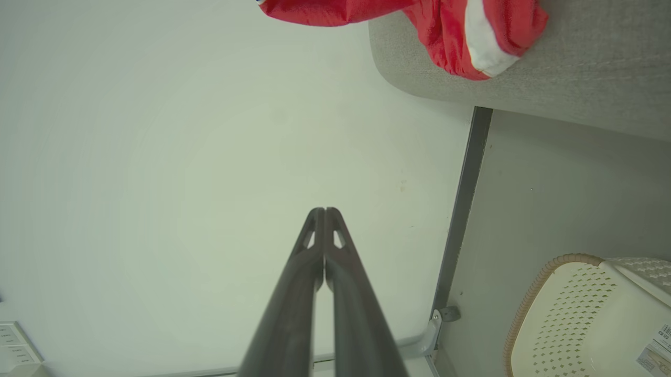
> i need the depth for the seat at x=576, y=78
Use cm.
13.7 centimetres
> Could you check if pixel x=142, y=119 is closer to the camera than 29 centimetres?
no
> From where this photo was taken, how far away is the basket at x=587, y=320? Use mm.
404 millimetres
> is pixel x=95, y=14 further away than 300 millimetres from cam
yes
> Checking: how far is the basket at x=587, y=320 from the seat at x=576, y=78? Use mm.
467 millimetres
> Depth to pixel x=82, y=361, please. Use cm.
76.1 centimetres
